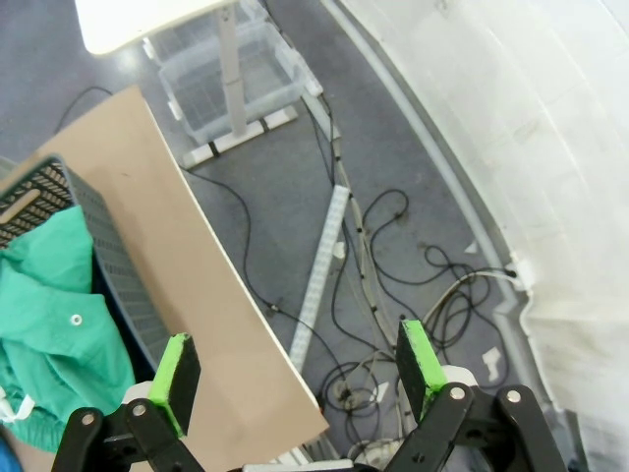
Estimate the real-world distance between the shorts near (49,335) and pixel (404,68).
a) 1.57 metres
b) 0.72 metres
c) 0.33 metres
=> a) 1.57 metres
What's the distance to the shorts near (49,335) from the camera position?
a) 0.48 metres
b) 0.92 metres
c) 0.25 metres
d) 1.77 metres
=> c) 0.25 metres
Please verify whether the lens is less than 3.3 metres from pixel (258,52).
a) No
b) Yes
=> b) Yes
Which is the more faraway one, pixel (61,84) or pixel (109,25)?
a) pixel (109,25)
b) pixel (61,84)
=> b) pixel (61,84)
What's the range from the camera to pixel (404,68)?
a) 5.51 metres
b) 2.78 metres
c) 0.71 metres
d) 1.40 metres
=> d) 1.40 metres
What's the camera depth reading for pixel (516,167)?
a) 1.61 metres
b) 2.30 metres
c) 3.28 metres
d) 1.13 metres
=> d) 1.13 metres
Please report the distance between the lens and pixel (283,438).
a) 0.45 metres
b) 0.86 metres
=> a) 0.45 metres
